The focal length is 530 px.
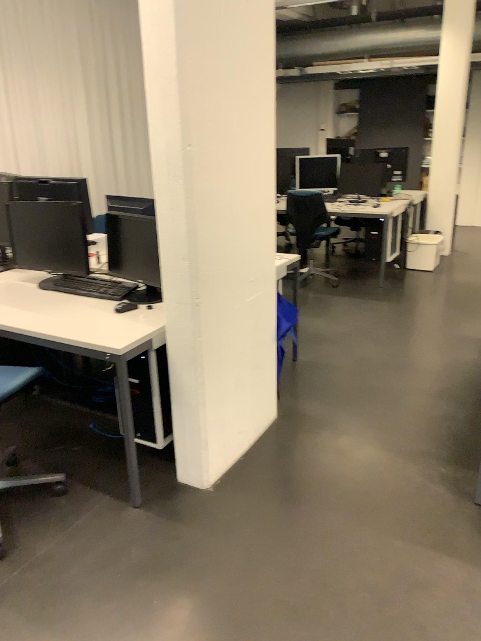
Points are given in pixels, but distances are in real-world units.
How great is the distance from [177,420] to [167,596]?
72cm

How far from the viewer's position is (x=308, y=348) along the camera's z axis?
12.5 ft

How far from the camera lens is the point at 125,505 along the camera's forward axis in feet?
7.33

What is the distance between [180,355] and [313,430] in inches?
38.3

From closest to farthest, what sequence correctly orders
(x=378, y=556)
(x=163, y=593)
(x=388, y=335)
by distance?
(x=163, y=593) → (x=378, y=556) → (x=388, y=335)

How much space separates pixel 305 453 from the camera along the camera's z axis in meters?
2.59

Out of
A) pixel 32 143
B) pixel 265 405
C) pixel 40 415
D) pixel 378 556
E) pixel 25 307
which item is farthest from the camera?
pixel 32 143

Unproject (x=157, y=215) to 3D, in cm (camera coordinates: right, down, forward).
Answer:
(-31, -37, 199)

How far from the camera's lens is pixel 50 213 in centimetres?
274

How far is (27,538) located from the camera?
2068mm

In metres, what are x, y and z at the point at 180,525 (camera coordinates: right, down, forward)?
(-0.24, 0.85, 2.12)

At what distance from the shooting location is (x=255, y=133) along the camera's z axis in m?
2.24

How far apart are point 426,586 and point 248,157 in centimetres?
175

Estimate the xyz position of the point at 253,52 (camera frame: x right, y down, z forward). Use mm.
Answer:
(54, -1042, 2121)

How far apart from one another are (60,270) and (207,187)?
123cm

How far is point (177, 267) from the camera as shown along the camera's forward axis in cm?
205

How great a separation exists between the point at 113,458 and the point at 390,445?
1.36m

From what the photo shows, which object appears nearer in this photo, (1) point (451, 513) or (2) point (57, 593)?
(2) point (57, 593)

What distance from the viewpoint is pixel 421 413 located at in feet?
9.51

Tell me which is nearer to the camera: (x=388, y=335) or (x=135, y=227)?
(x=135, y=227)

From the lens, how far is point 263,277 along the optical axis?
2.50 m

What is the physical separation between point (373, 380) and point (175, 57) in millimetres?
2233
